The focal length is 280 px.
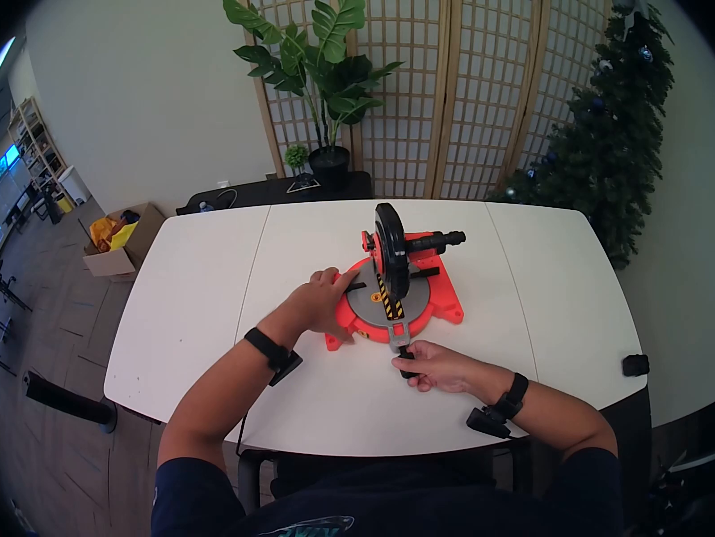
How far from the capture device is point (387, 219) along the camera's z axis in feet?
1.165

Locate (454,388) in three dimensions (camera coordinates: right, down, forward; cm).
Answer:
(14.6, 18.0, 36.7)

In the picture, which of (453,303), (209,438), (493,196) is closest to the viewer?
(209,438)

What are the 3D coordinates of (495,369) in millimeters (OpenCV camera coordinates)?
(193, 141, 330)

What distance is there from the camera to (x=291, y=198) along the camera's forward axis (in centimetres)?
119.2

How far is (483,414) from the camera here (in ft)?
1.085

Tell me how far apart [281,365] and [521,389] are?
34.4 centimetres

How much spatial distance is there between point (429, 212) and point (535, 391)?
51.9 centimetres

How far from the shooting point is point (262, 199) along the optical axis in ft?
3.855

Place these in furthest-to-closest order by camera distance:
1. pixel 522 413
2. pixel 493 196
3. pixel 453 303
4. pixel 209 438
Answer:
pixel 493 196, pixel 453 303, pixel 522 413, pixel 209 438

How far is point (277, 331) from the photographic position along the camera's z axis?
0.357 meters

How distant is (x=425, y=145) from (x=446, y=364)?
43.06 inches

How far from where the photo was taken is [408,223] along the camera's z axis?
695mm

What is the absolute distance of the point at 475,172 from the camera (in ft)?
4.116

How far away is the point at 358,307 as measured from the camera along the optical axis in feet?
1.592

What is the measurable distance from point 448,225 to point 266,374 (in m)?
0.552

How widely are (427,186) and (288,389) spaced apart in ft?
3.951

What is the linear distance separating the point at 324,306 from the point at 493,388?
281 mm

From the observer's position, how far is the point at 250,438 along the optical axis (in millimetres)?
390

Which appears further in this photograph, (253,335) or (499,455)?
(499,455)

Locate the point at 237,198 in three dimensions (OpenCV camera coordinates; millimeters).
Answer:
(-579, -338, 1210)

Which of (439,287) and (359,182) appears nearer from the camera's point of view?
(439,287)
